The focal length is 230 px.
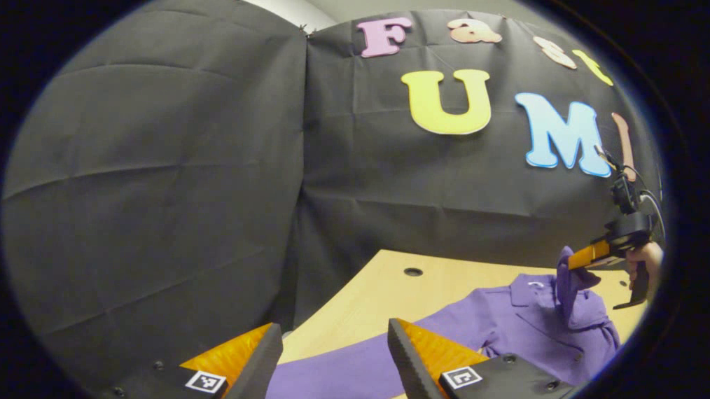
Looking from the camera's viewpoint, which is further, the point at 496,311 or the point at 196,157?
the point at 196,157

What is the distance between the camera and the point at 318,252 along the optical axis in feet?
3.486

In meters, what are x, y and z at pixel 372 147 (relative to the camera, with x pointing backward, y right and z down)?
(-0.915, 0.074, -0.249)

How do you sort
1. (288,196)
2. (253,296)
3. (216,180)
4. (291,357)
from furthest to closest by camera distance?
(288,196)
(253,296)
(216,180)
(291,357)

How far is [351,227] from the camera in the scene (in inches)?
38.30

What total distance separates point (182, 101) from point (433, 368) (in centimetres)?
84.8

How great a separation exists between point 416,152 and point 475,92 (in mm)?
399

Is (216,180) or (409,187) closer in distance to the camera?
(216,180)

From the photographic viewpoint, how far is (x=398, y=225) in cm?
87.9

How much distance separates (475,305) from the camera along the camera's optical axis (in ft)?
1.398

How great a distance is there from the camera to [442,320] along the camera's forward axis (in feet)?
1.267

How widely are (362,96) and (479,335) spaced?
1.044 m

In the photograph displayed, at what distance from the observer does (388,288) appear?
546 millimetres

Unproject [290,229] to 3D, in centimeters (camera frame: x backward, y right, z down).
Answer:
(-105.0, -31.2, 16.6)

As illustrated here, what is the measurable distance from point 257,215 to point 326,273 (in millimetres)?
484

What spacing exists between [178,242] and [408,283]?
0.705 m

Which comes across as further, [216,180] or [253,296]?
[253,296]

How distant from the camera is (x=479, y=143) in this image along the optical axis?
722 millimetres

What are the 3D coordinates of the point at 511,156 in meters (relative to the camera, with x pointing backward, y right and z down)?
(-0.661, 0.574, -0.196)

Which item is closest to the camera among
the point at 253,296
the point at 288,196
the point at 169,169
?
the point at 169,169

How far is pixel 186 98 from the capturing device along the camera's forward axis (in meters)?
0.500

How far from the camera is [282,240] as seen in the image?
3.265 feet

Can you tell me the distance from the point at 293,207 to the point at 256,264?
14.41 inches
